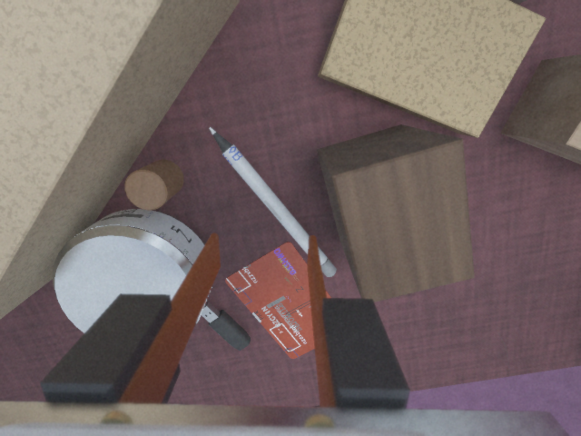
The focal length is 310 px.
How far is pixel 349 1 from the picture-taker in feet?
0.446

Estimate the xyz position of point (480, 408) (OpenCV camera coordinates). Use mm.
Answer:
(950, 950, 1535)

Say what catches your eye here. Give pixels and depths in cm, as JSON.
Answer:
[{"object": "plug", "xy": [226, 326], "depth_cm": 21.3}, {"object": "cylinder", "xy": [153, 184], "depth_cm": 15.6}, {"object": "card", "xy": [279, 297], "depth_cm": 21.5}, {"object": "box", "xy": [431, 55], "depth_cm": 14.4}, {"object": "block", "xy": [400, 210], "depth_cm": 12.2}, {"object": "pen", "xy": [270, 199], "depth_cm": 18.1}]

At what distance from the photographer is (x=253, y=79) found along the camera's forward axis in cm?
16.5

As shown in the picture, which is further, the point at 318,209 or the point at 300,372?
the point at 300,372

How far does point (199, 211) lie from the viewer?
0.192 m

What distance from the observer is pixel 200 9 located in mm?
119

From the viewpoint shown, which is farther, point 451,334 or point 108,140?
point 451,334

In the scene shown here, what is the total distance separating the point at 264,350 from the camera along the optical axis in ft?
0.767

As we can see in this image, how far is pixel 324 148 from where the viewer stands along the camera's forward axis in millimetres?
174

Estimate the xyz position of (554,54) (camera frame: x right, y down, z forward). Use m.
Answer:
(0.139, -0.087, 0.162)

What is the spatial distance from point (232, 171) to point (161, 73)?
0.220 ft

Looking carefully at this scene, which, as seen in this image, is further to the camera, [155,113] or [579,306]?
[579,306]

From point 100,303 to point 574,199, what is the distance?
292 millimetres

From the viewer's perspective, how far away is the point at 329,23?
0.156 m

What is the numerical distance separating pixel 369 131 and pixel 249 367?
194mm

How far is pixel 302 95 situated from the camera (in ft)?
0.553

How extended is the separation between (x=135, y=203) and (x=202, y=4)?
0.097 meters
